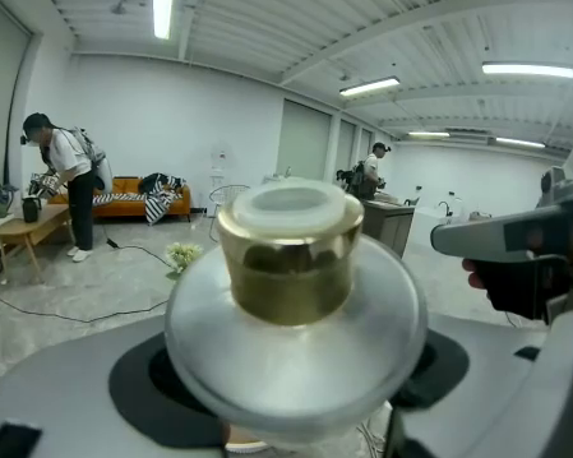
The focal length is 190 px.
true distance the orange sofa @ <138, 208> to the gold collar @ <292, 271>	3.1 meters
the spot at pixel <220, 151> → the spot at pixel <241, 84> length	1.4 meters
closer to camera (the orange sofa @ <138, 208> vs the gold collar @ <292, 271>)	The gold collar
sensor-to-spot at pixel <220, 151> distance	3.0 meters
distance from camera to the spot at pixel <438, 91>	2.3 meters
